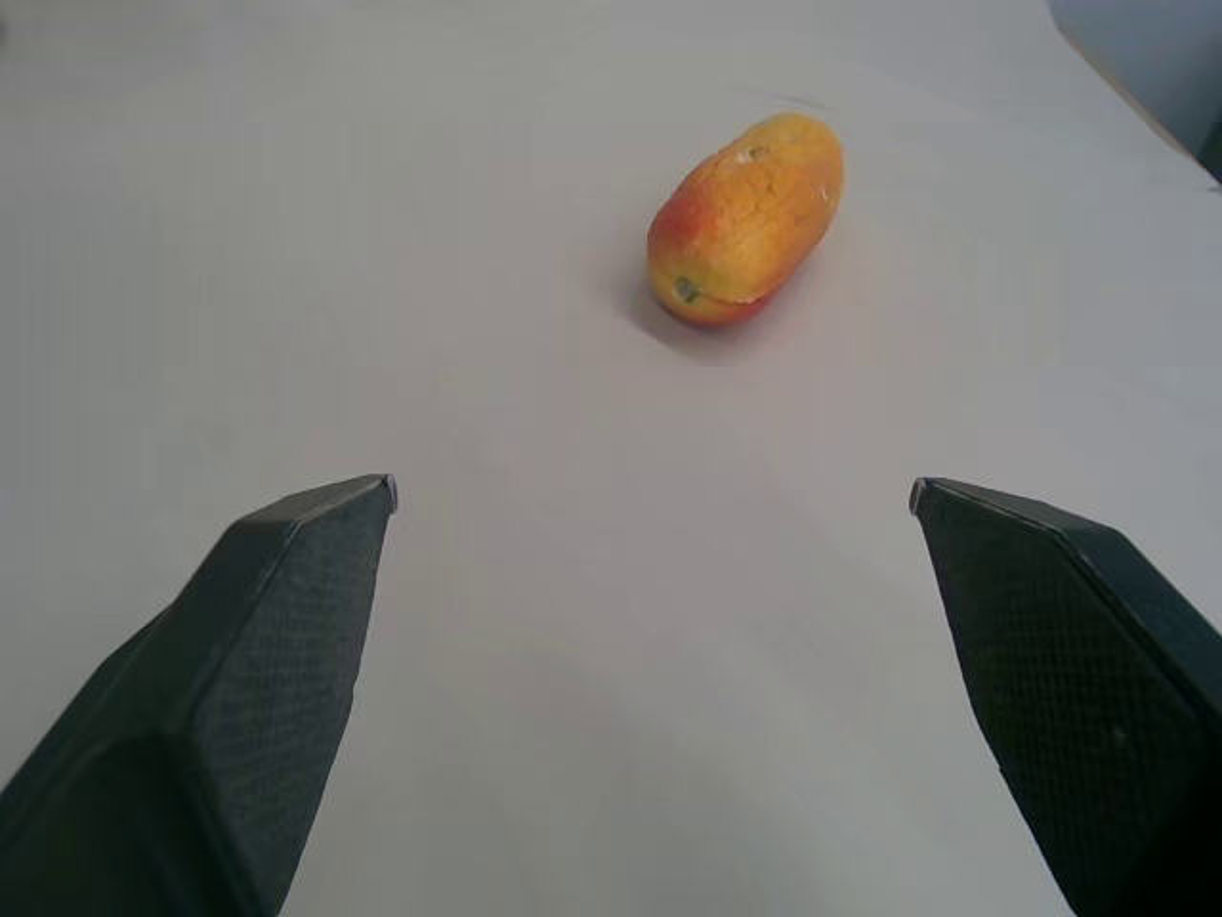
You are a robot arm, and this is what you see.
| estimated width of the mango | 46 mm |
